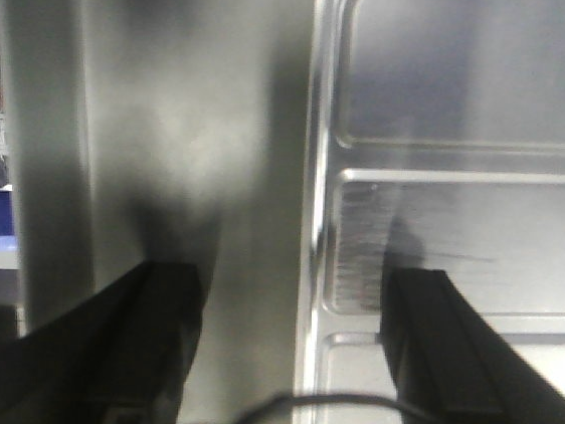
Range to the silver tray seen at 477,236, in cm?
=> 13.0 centimetres.
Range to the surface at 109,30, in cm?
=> 11.6 centimetres.
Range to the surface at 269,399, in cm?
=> 14.3 centimetres.
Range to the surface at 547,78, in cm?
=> 11.9 centimetres.
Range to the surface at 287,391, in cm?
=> 14.2 centimetres.
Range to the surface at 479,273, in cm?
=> 13.4 centimetres.
